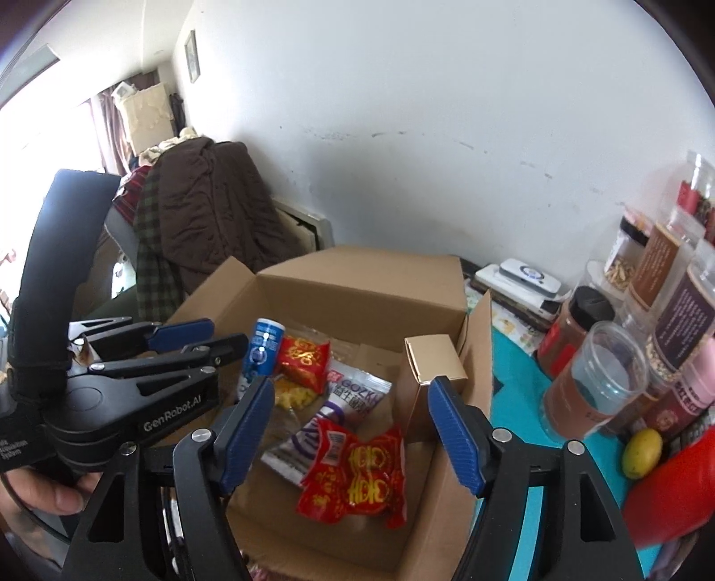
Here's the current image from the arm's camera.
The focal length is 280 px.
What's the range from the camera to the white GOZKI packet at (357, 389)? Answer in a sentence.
From where the picture was taken, the white GOZKI packet at (357, 389) is about 9.5 inches away.
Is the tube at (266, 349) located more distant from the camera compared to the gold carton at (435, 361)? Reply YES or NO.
YES
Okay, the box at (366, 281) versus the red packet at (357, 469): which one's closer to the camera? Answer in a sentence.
In the comparison between the box at (366, 281) and the red packet at (357, 469), the closer to the camera is the red packet.
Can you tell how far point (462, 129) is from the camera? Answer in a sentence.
Seen from the camera, point (462, 129) lies at a depth of 13.2 inches.
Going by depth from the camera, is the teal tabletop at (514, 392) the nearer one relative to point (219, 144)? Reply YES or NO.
YES
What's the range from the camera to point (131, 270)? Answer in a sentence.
From the lens, point (131, 270) is about 45.6 inches away.
